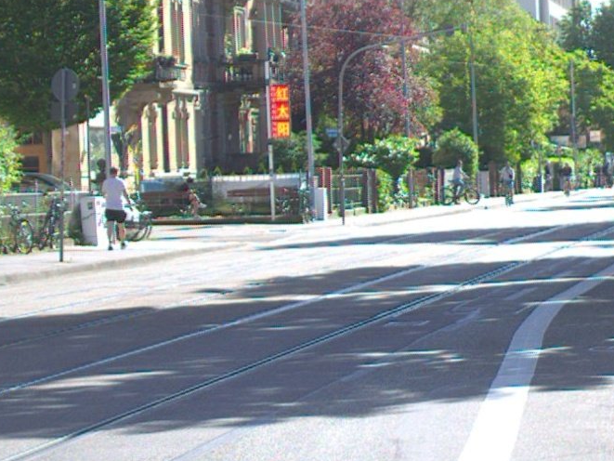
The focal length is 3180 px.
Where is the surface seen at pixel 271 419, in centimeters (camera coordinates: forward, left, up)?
(1895, 21, -111)

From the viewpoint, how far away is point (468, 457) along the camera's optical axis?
16.0 metres

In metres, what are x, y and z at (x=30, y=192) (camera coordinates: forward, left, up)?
(61.34, 5.31, 0.72)

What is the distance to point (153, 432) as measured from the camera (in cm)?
1847

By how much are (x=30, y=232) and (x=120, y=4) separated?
17.7m

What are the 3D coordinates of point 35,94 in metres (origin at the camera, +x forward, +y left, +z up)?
(78.53, 6.66, 3.33)

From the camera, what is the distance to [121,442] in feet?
58.5

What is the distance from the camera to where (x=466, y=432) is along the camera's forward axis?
17409 mm

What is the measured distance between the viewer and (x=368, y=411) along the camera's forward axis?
766 inches

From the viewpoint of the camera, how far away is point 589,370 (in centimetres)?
2209

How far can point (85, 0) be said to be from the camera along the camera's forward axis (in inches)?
3072

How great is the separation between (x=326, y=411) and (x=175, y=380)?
3.68 m

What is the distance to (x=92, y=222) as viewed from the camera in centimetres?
6536

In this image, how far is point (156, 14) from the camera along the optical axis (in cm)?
7853
